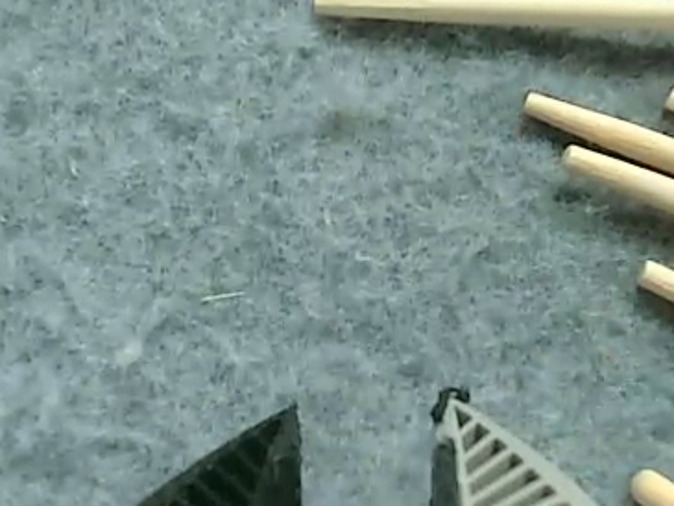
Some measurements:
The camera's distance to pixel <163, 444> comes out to 5.6 inches.
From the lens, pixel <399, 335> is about 5.6 inches away.
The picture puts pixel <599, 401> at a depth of 5.5 inches.
